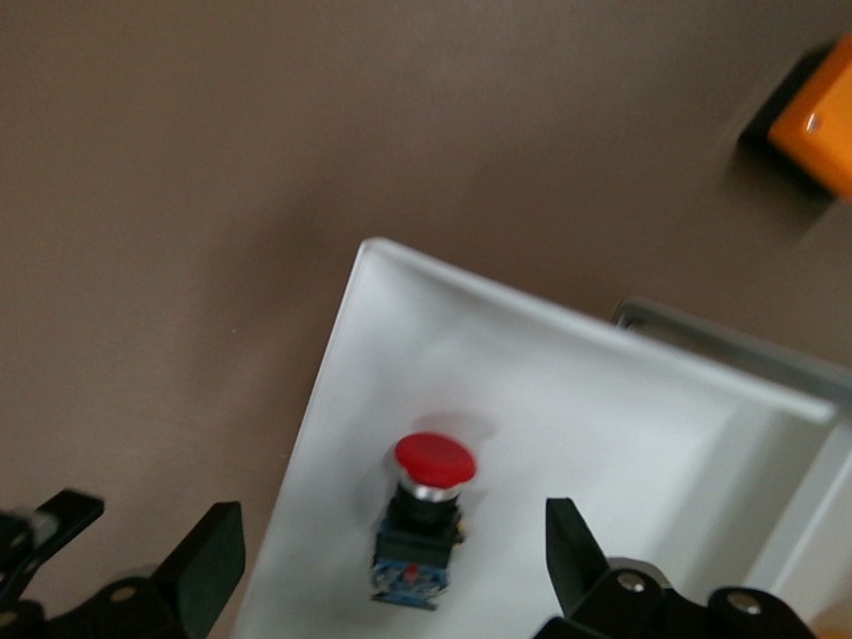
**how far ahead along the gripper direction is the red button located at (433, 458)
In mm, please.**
78 mm

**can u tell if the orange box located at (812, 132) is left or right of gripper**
Right

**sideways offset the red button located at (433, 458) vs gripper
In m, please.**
0.013 m to the right

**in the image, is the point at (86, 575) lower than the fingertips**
Yes

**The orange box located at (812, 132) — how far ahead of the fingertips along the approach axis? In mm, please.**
162 mm

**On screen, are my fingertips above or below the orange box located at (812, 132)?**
Below

